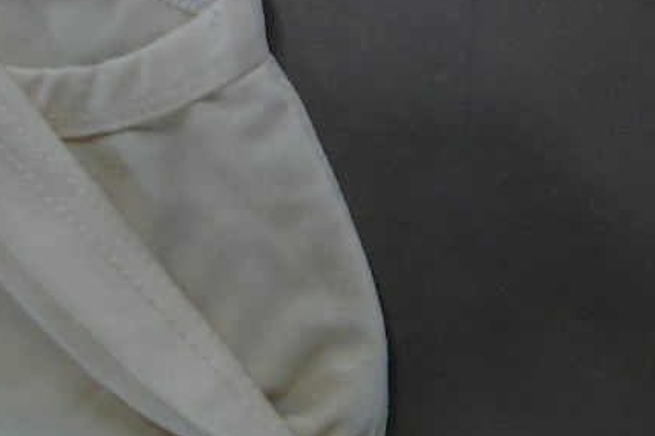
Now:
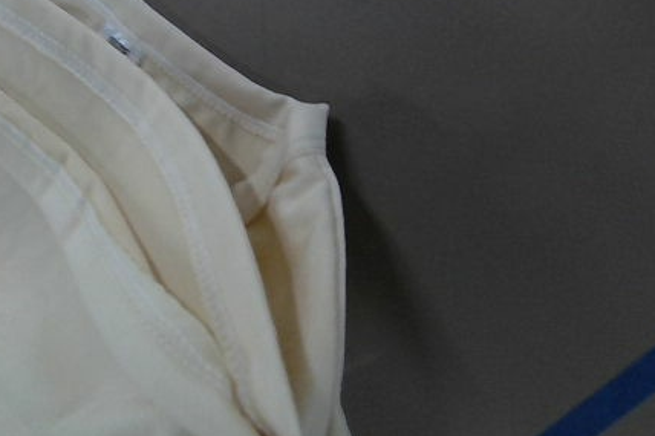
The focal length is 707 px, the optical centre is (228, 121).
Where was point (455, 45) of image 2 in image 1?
out of view
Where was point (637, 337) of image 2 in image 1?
out of view
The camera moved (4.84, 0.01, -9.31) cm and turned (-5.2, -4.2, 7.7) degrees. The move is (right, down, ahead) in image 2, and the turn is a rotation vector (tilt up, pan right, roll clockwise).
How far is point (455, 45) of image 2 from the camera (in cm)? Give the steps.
In image 1: out of view, so can't triangulate
Estimated depth ≈ 22.0 cm
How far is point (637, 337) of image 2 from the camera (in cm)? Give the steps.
In image 1: out of view, so can't triangulate
Estimated depth ≈ 20.8 cm
